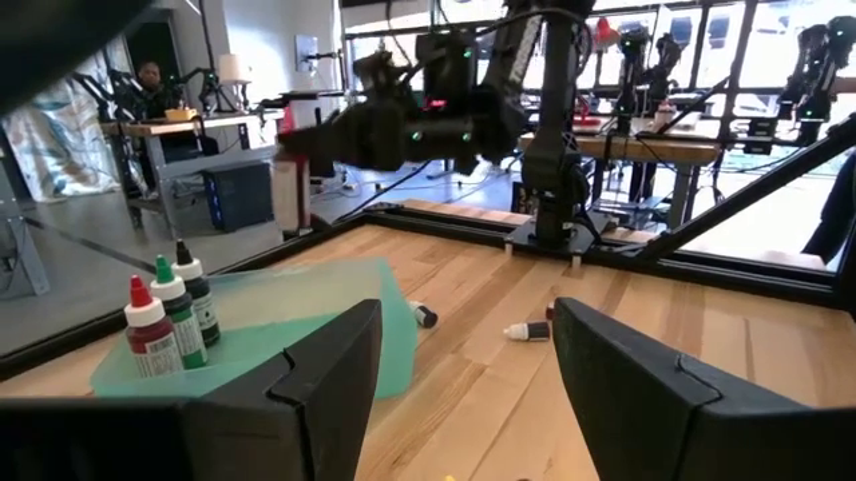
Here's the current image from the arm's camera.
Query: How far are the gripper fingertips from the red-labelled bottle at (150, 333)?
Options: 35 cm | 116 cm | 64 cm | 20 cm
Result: 35 cm
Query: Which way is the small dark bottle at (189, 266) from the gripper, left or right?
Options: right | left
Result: left
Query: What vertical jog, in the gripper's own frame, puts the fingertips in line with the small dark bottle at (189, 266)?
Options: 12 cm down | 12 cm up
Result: 12 cm down
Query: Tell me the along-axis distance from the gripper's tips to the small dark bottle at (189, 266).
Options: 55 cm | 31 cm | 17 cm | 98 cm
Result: 31 cm
